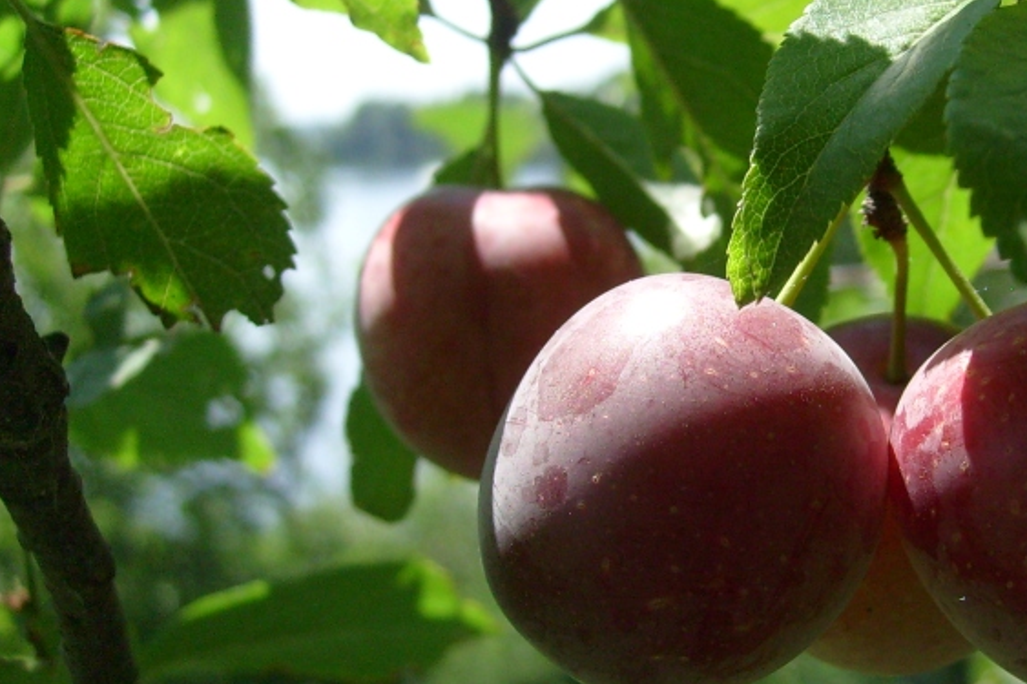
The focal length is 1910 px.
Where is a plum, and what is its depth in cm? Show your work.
Pixel: (681, 489)
Opposite edges: (575, 675), (783, 307)
Span in the image = sqrt((783 - 575)^2 + (675 - 307)^2) = 423 px
Physical span: about 4.3 cm
Distance = focal length * physical span / span in the image = 1910 * 4.3 / 423 = 19.4 cm
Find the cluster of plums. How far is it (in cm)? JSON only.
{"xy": [787, 473], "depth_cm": 19.1}
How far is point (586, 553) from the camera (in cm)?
19.1
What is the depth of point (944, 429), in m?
0.195
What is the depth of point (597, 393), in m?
0.194
